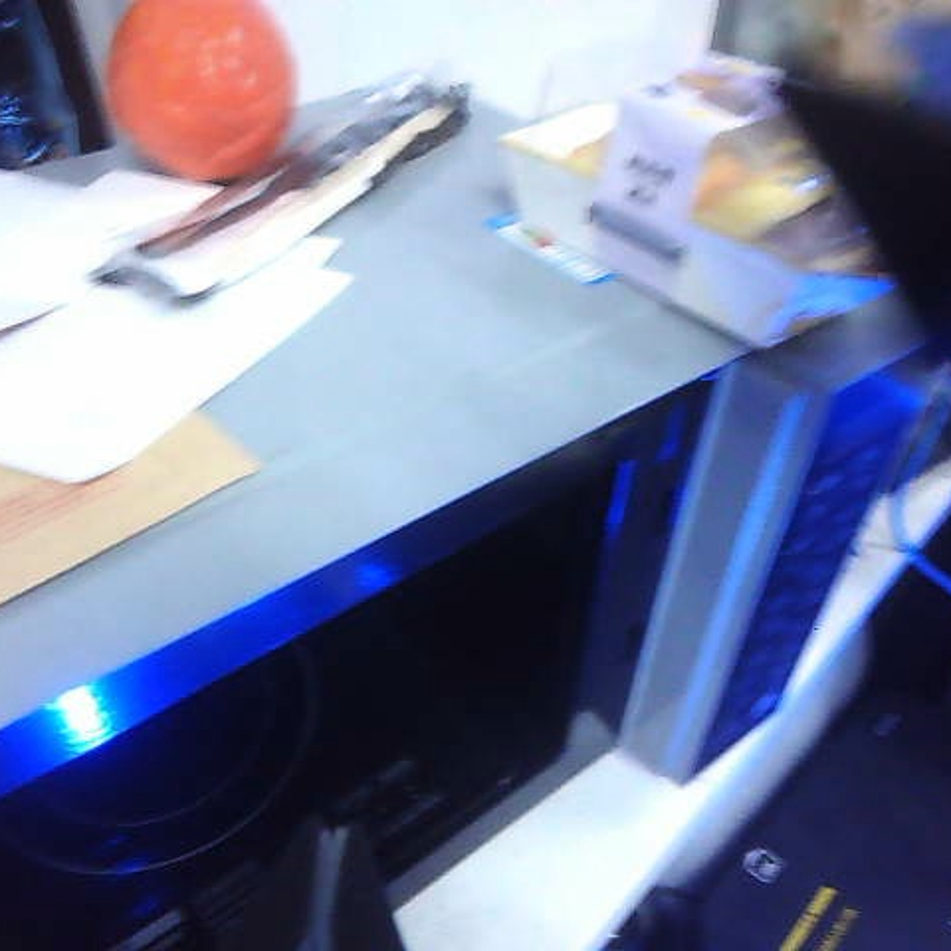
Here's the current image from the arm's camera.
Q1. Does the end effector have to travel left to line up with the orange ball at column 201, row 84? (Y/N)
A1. Y

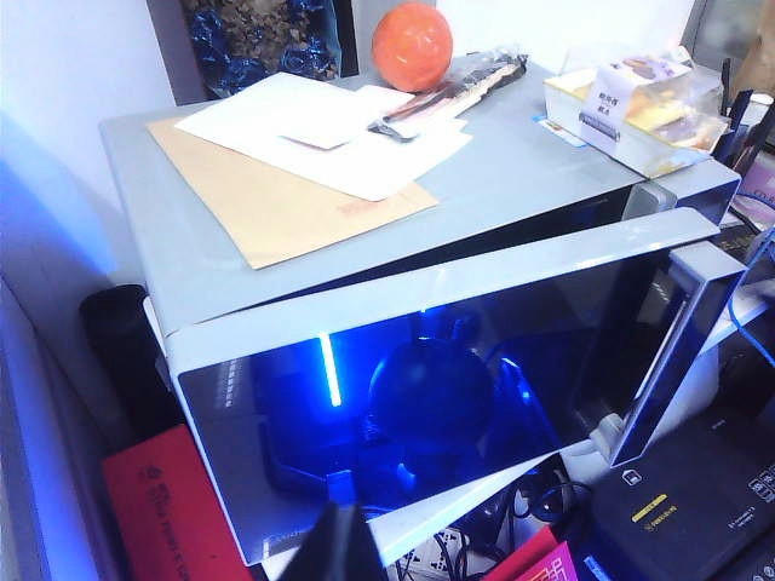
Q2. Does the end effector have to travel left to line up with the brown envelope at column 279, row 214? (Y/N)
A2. Y

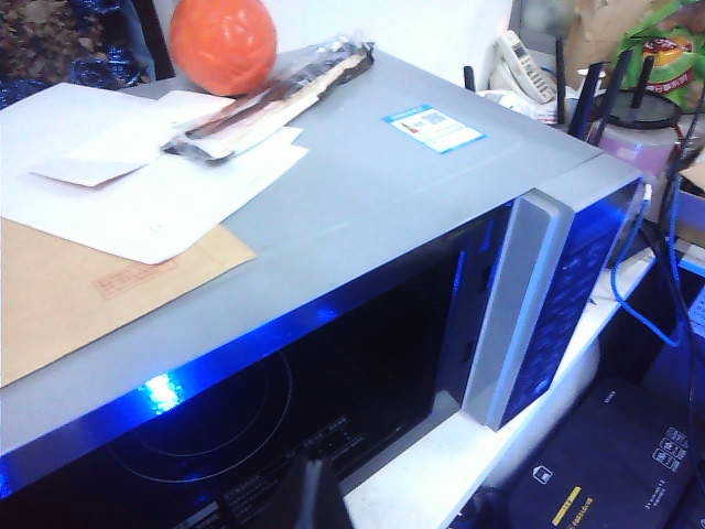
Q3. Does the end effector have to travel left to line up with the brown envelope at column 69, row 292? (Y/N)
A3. Y

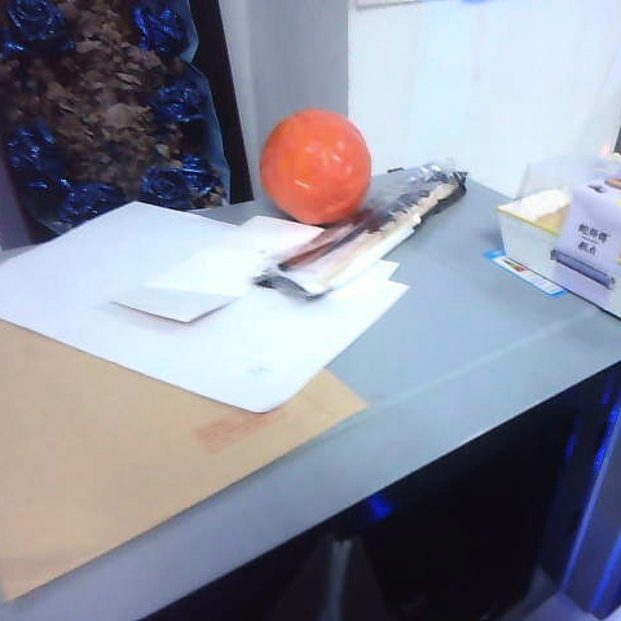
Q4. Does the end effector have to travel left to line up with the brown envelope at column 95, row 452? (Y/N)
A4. Y

